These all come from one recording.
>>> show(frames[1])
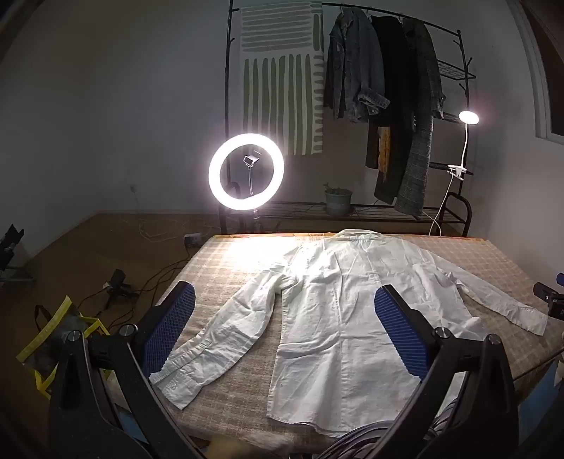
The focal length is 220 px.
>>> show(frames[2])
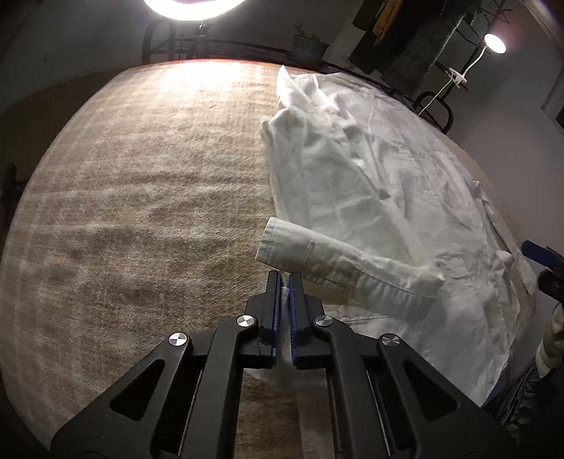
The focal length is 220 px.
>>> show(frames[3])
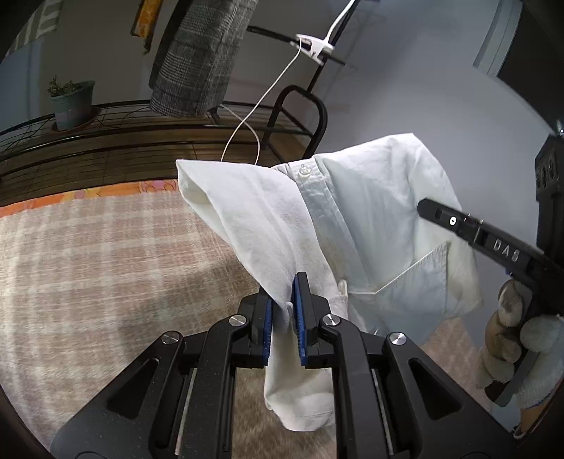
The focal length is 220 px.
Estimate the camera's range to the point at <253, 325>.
Roughly 7.8 cm.
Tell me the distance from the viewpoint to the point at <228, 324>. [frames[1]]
The depth is 40.0 cm.
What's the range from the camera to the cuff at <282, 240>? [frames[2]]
Estimated at 13.2 cm.
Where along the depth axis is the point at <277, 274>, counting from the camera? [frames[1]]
Estimated at 55.2 cm.
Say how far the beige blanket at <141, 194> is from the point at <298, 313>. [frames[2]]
That's roughly 15.5 cm.
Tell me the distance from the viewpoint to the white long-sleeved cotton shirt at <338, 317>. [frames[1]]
Looks like 39.5 cm.
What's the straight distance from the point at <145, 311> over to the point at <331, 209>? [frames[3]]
Best guess: 17.9 cm.
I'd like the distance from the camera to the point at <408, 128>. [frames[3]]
Its depth is about 74.0 cm.
